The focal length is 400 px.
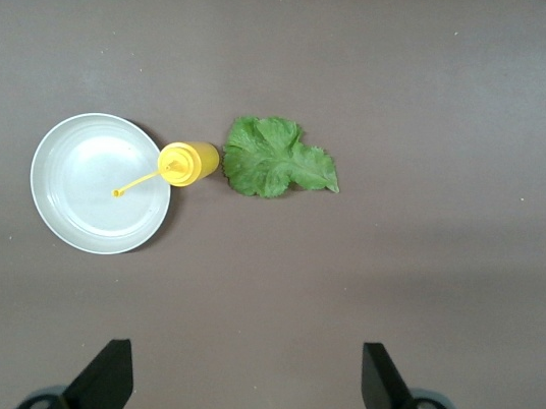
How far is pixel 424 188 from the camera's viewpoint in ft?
1.83

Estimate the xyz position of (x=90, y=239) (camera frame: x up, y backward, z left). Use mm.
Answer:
(-51, -571, 265)

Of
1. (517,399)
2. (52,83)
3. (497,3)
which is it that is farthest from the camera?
(517,399)

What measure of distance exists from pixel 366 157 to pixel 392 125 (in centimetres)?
5.6

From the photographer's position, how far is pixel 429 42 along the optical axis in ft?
1.73

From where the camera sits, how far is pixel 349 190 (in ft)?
1.84

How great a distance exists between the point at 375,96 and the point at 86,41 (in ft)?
1.33

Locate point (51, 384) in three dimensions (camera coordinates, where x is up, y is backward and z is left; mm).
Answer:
(-289, -628, 356)

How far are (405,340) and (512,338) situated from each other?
0.16 meters

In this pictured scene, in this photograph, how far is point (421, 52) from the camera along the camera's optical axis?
1.739 feet

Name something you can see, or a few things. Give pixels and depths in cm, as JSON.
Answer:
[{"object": "lettuce leaf", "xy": [277, 158], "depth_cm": 54.7}]

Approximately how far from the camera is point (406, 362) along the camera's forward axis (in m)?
0.60

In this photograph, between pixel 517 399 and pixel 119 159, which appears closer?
pixel 119 159

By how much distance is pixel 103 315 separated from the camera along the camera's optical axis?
606 mm

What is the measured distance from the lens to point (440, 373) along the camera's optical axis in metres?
0.60

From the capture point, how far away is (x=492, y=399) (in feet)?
1.98

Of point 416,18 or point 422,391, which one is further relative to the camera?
point 422,391

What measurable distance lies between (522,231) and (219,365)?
49.4 centimetres
